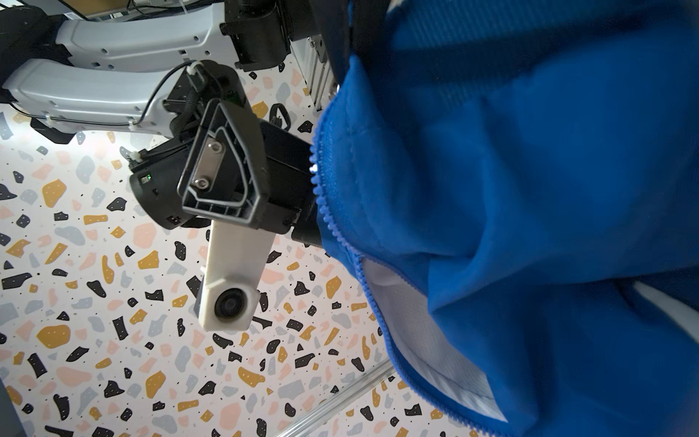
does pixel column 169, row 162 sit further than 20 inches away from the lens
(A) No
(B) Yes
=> A
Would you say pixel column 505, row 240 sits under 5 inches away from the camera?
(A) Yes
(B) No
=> A
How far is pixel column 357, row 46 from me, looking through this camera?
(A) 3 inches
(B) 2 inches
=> A
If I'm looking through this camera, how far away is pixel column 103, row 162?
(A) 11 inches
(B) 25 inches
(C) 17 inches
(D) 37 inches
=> B
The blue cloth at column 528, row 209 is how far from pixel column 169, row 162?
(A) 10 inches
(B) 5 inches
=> A
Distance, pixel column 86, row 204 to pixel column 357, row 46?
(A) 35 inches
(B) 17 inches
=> A
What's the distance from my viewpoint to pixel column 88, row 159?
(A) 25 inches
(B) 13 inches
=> A
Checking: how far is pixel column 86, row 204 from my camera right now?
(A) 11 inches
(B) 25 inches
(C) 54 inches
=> B
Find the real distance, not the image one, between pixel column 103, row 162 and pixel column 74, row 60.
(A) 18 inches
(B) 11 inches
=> A
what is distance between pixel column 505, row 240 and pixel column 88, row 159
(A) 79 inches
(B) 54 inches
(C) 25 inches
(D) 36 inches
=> D
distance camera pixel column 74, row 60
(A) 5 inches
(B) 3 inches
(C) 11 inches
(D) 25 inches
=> C
